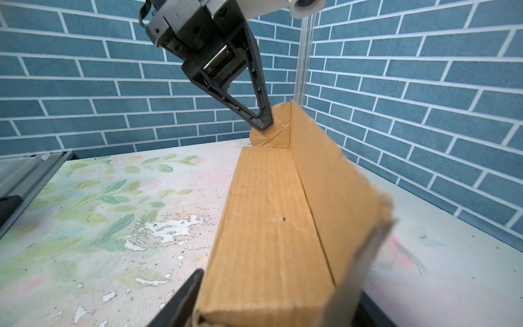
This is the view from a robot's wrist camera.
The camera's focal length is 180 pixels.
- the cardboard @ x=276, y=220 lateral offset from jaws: Right 0.007 m.
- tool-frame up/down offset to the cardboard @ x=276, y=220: Up 0.021 m.
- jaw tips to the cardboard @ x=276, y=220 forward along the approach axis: 0.015 m.
